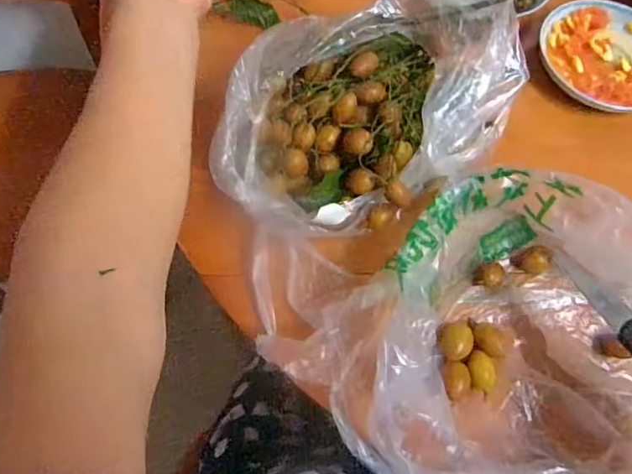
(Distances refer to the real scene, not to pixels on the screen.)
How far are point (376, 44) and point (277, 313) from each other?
0.245m

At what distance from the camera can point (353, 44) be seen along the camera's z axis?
0.393 m

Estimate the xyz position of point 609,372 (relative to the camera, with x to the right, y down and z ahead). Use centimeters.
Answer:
(25.1, 11.5, 42.0)

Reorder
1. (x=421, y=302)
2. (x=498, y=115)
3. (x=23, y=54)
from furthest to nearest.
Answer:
(x=23, y=54) → (x=498, y=115) → (x=421, y=302)

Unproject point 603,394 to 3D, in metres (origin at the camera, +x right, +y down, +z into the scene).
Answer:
(0.242, 0.131, 0.415)

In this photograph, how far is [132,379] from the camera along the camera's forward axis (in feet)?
0.821

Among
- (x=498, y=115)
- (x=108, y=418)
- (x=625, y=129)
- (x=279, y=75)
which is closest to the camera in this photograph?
(x=108, y=418)

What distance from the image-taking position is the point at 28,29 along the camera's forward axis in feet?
3.247

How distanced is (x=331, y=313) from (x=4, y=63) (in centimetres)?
100.4

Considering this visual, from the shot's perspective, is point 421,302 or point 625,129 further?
point 625,129

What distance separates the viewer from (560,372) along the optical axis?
0.412 metres

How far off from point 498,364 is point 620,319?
96 millimetres

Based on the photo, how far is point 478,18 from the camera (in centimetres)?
36.7

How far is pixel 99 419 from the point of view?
0.762 feet

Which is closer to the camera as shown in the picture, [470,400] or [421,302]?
[421,302]

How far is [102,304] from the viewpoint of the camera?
25.9 cm

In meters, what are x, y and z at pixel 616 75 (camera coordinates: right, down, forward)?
(0.331, -0.178, 0.511)

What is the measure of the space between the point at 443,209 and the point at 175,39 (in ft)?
0.816

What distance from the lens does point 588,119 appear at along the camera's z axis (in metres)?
0.507

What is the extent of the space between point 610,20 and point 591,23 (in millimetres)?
26

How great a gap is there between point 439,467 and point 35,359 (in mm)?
266

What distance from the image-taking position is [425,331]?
33.2 cm
